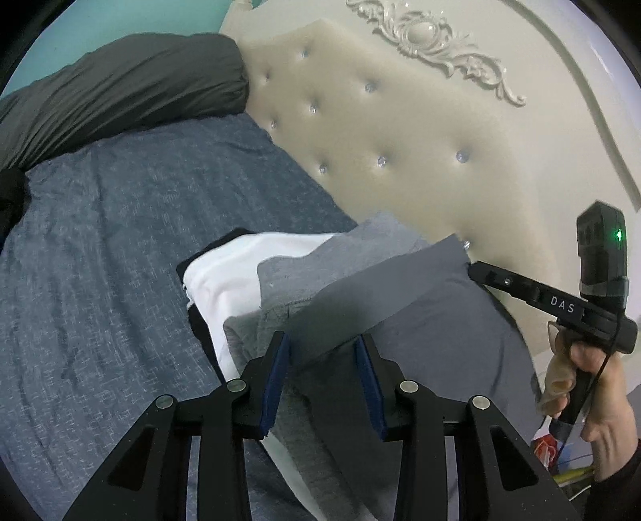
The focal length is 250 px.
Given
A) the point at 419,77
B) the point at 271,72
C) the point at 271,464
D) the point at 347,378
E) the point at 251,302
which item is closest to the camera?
the point at 347,378

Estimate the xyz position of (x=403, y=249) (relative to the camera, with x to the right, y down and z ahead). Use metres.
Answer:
(0.060, -0.019, 0.180)

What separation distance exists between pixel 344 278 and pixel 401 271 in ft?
0.13

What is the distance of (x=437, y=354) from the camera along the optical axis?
0.13m

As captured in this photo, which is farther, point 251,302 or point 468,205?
point 468,205

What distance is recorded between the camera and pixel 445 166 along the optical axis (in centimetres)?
31.4

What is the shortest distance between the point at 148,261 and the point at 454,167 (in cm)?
46.0

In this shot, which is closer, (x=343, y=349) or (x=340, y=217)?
(x=343, y=349)

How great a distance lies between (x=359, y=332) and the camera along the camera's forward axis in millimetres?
128

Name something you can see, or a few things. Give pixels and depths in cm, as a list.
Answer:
- tufted headboard (401, 140): 34.2 cm
- slate-grey garment (433, 321): 14.3 cm
- blue bedspread (120, 241): 27.6 cm

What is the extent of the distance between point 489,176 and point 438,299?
25.3 cm

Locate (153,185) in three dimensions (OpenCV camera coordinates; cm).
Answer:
(-30.4, -16.0, 35.0)

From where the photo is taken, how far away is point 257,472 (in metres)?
0.20

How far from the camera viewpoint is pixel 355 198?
0.44 metres

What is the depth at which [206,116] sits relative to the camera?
48.2cm

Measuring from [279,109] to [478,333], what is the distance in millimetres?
574

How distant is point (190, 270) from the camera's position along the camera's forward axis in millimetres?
203

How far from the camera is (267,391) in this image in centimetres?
7.8
